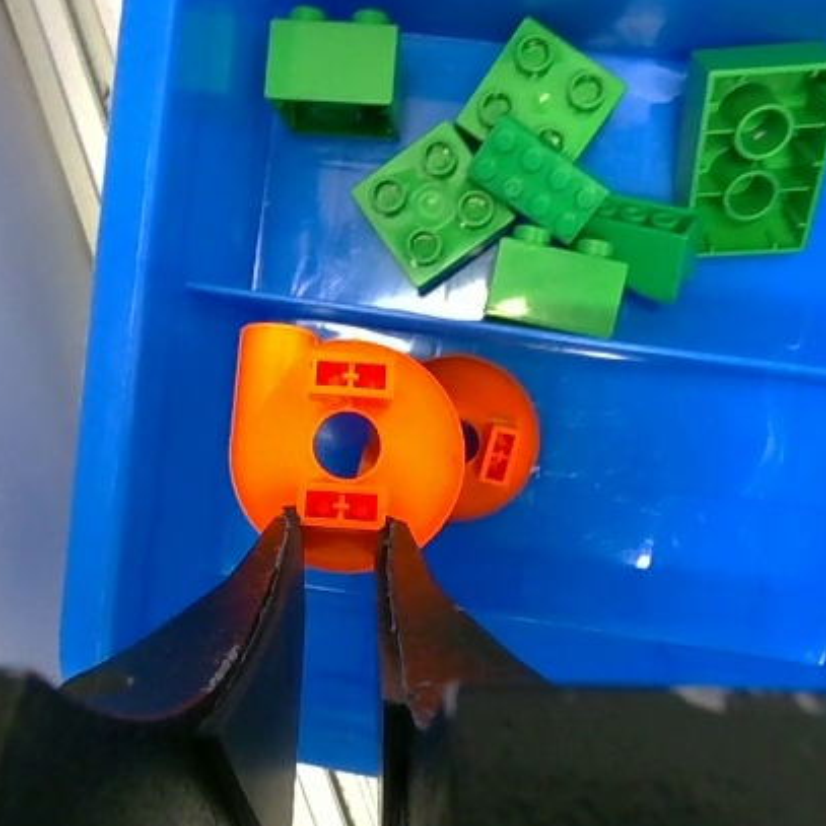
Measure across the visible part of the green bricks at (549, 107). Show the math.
Physical size: about 3.1 cm
Opposite edges: (491, 69), (593, 137)
Size in the image = sqrt((593 - 491)^2 + (137 - 69)^2) = 123 px
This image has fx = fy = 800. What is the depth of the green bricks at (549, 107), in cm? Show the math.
Depth = focal length * physical size / size in the image = 800 * 3.1 / 123 = 20.2 cm
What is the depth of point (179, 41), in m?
0.152
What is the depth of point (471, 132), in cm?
20.2
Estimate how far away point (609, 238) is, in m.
0.202
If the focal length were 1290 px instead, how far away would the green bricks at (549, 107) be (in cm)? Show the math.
Depth = focal length * physical size / size in the image = 1290 * 3.1 / 123 = 32.5 cm
